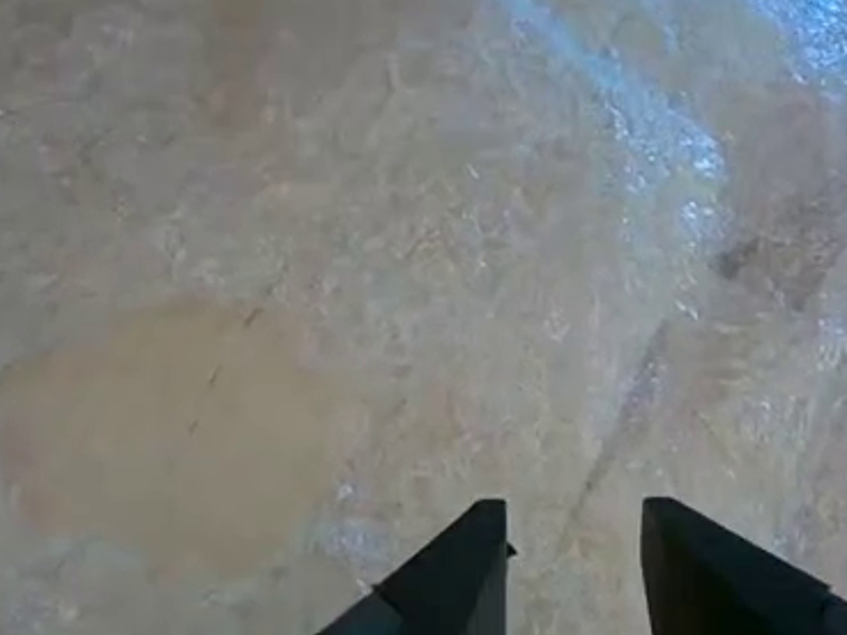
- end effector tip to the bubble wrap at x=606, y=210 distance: 9.7 cm
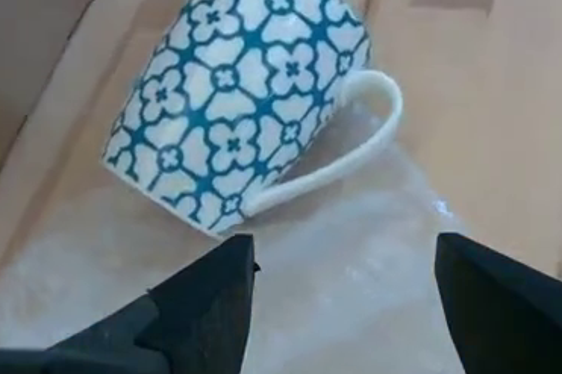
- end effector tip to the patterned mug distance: 9.5 cm
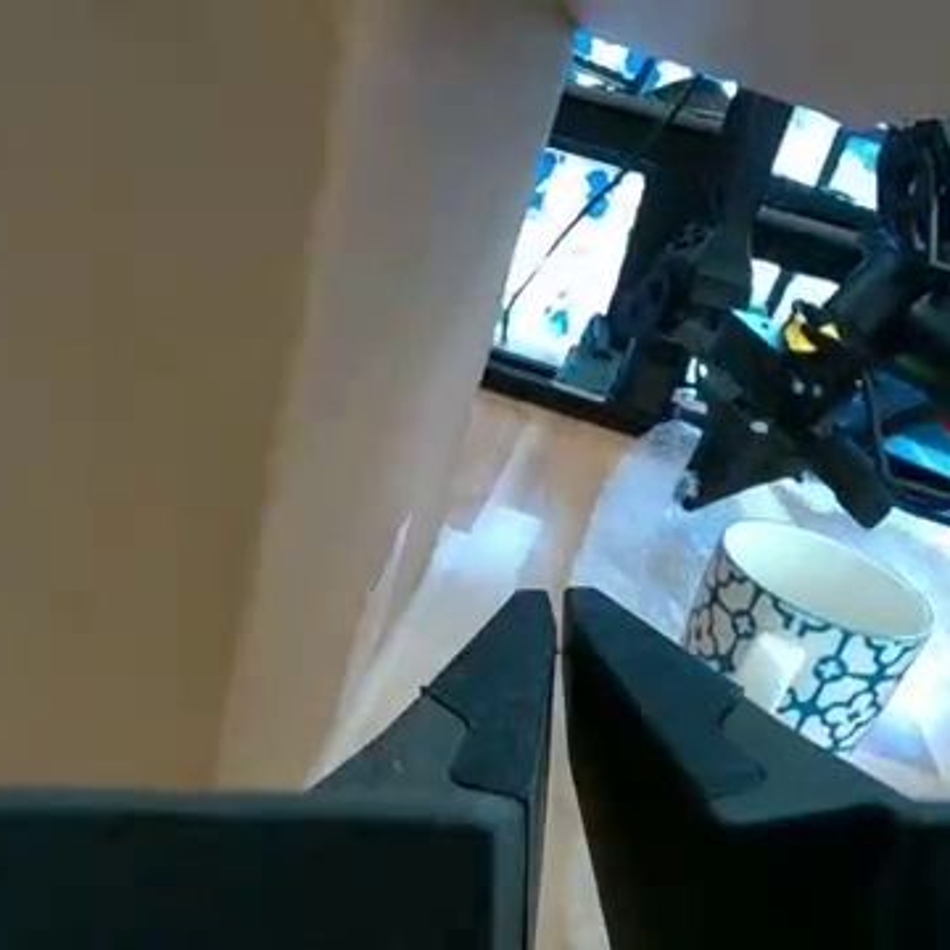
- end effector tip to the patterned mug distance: 21.9 cm
